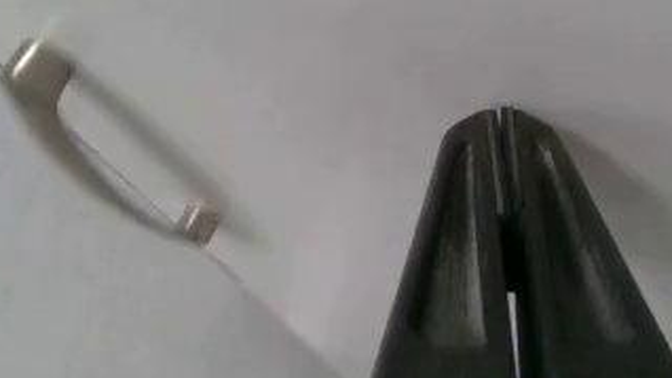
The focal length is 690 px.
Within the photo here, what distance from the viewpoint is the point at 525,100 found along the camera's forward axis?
5.06 inches

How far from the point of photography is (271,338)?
3.199 ft

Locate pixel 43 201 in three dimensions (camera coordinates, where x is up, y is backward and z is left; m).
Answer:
(-0.018, -1.149, 0.437)

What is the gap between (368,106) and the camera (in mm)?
160

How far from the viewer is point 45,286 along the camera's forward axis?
42.91 inches

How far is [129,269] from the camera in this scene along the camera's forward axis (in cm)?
106.8

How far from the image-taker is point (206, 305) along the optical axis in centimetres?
101.8

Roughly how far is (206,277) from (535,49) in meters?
0.950

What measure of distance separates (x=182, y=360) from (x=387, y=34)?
0.926 metres

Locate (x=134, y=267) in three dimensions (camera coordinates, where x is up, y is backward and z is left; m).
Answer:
(-0.112, -1.068, 0.283)

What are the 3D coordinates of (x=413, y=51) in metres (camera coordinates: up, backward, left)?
(0.027, -0.134, -0.015)

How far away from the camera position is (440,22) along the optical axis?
123mm

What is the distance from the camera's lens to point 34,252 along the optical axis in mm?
1117

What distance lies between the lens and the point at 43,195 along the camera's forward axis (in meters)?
1.153
